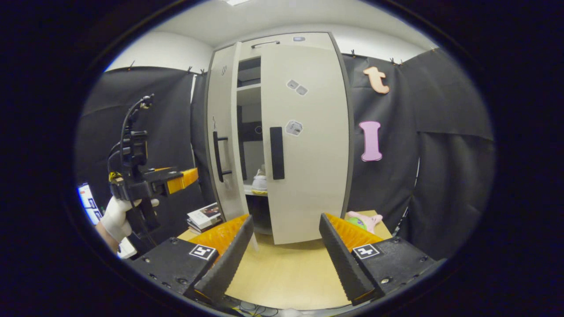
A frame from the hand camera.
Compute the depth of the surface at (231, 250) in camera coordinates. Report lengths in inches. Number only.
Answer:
3.1
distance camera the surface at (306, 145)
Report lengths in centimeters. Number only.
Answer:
38.8
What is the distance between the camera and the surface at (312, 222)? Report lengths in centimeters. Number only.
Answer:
45.5
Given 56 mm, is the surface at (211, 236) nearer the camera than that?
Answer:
nope
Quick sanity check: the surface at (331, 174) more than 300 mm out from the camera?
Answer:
yep
